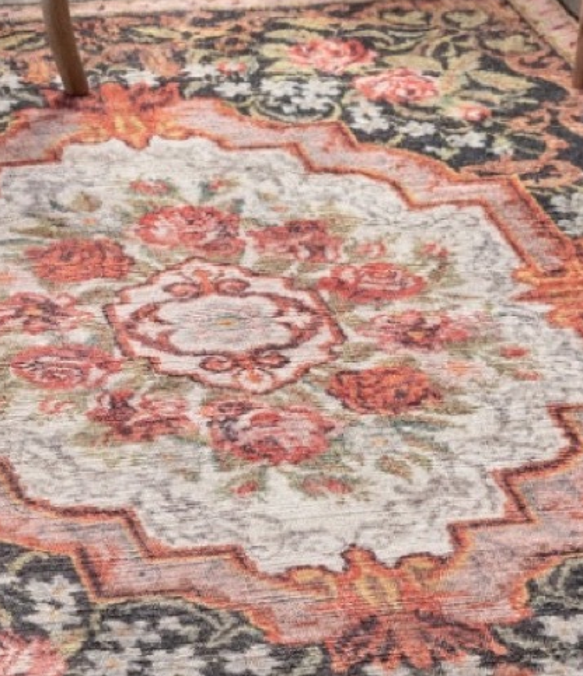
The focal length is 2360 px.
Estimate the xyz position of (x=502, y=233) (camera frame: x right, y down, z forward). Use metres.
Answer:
(0.27, -0.14, 3.08)

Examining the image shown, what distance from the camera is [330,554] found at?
2.42 m

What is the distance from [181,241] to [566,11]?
1.04 metres

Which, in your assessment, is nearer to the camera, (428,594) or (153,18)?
(428,594)

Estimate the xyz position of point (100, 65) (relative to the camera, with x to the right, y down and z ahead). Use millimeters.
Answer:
(-287, -410, 3530)

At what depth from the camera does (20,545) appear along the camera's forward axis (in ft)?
7.90

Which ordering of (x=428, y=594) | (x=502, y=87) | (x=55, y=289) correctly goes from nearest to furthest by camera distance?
(x=428, y=594) → (x=55, y=289) → (x=502, y=87)

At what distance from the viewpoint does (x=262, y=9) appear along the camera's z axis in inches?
148

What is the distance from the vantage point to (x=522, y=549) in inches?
96.3

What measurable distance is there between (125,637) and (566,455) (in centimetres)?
59

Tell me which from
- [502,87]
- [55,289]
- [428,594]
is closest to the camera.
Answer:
[428,594]

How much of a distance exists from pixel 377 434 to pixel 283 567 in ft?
0.94

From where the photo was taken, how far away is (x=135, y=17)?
146 inches

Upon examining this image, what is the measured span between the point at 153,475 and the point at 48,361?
0.27 m

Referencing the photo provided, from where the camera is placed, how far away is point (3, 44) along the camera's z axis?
3594mm

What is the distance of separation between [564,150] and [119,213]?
66 centimetres

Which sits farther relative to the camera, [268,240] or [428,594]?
[268,240]

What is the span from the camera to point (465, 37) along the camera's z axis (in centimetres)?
369

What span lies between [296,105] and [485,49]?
1.26ft

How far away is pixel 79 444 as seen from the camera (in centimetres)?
258

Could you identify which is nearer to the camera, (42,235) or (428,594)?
(428,594)

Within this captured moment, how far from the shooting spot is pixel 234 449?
2585 mm

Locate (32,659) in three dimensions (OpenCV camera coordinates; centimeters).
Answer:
(-24, 30, 224)
